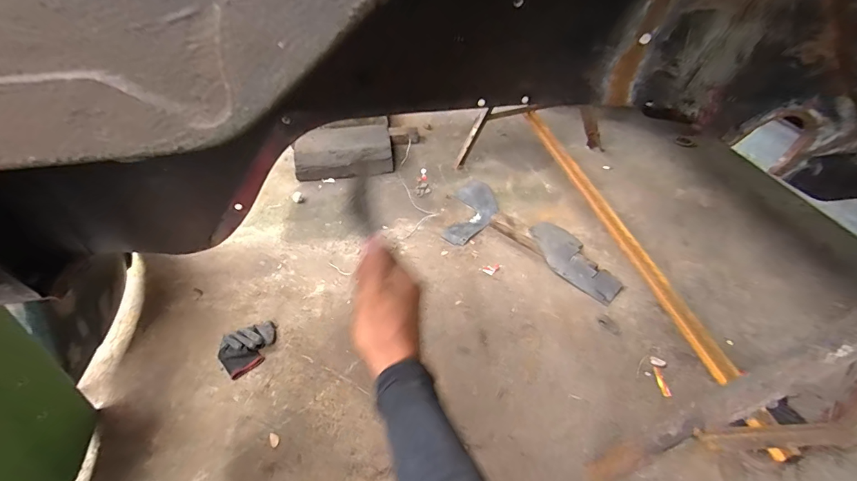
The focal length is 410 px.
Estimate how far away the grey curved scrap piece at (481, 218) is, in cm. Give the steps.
Opposite edges: (491, 188), (442, 237)
Real size ≈ 22.6 cm
Size in the image = √((491 − 442)² + (237 − 188)²) = 69 px
Distance from the camera = focal length × real size ÷ size in the image = 410 × 22.6 ÷ 69 = 134.3 cm
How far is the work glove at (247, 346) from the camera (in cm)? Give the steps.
Opposite edges: (220, 363), (277, 326)
Real size ≈ 15.8 cm
Size in the image = √((277 − 220)² + (363 − 326)²) = 68 px
Distance from the camera = focal length × real size ÷ size in the image = 410 × 15.8 ÷ 68 = 95.3 cm
